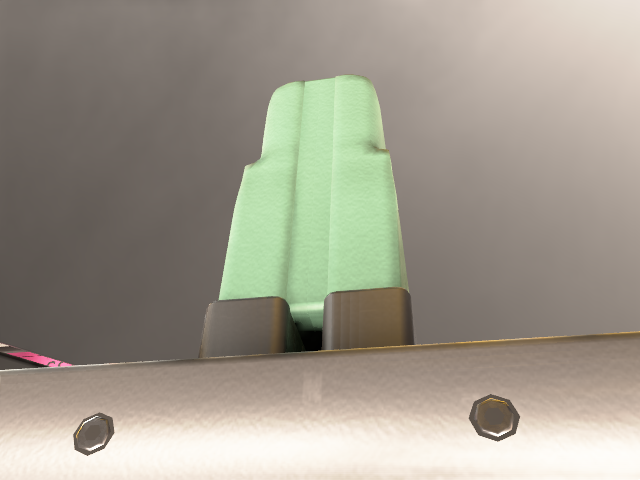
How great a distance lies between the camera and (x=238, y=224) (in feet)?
0.309

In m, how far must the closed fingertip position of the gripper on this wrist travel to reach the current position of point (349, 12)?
0.126

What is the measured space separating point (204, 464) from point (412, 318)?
3.1 cm

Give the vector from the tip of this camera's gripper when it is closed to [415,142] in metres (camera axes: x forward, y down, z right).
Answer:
(0.154, -0.026, 0.041)

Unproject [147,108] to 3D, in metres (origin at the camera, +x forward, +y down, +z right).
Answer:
(0.275, -0.059, -0.077)

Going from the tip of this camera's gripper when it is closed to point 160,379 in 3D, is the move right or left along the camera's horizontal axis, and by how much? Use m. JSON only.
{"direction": "left", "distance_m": 0.022}

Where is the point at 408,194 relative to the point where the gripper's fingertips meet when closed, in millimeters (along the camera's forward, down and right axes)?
(181, -4, 41)

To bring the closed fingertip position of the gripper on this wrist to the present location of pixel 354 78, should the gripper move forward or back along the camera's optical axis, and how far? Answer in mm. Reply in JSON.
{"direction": "back", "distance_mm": 17}

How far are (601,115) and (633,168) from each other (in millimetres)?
40

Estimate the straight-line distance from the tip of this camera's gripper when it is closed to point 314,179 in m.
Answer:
0.033

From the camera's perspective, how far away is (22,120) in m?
0.283

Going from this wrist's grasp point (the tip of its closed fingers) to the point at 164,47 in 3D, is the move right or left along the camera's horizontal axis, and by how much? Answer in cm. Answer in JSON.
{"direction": "left", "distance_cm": 6.7}

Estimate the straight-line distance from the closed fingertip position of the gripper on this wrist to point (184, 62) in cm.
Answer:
15.0

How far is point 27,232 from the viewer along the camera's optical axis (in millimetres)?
345

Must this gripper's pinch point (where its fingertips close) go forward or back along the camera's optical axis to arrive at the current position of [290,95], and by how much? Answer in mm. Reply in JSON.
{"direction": "back", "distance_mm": 17}

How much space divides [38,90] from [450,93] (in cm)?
17.9

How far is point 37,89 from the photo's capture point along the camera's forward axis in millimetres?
269

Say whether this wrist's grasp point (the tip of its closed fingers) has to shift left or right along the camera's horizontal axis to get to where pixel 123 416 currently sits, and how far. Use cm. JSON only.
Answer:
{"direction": "left", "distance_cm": 2.6}

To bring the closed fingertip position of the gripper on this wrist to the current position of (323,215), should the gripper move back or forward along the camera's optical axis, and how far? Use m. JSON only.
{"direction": "back", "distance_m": 0.037}

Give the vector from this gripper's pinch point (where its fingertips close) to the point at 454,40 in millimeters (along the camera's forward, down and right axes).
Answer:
(113, -60, 50)
